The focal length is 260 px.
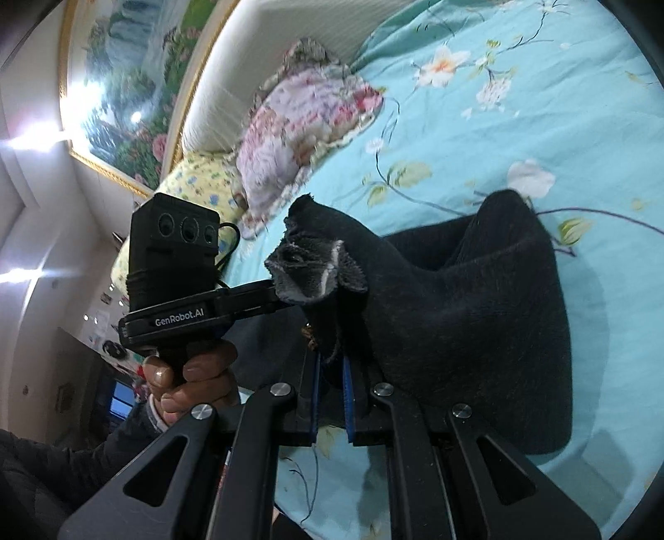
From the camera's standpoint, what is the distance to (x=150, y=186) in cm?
121.8

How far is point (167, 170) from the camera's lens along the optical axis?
3.481ft

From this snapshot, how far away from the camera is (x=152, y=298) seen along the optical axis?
14.0 centimetres

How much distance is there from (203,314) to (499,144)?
21.9 cm

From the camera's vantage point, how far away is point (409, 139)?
249mm

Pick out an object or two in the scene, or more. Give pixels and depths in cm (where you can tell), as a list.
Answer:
- cream headboard (238, 59)
- flowered pillow (303, 125): 42.9 cm
- pants (477, 312)
- yellow pillow (199, 187): 65.3 cm
- bedspread (519, 104)

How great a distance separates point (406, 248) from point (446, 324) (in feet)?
0.243

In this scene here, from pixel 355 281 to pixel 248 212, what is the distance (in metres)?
0.612

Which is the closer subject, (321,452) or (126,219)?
(321,452)

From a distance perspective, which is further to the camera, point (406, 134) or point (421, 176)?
point (406, 134)

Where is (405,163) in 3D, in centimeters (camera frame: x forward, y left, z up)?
(23.3, -7.7, 11.2)

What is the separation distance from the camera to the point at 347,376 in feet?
0.289

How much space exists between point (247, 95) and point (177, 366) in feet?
2.050

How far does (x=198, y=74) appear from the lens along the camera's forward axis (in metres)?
0.597

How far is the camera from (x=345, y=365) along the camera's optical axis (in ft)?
0.311

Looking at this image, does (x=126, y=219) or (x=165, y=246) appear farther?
(x=126, y=219)

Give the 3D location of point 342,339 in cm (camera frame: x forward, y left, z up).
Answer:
(10.8, -0.6, -2.8)

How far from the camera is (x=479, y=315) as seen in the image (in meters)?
0.090
